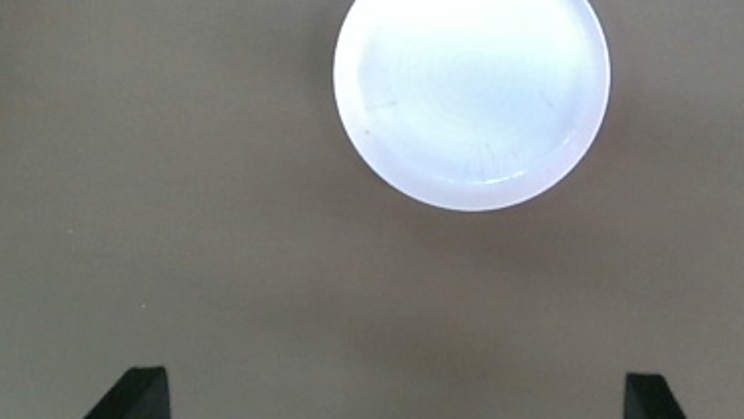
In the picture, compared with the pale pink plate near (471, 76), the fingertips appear lower.
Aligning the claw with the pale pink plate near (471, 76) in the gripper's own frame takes 0.03 meters to the right and 0.04 meters up.
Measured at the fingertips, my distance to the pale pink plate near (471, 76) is 0.38 meters.
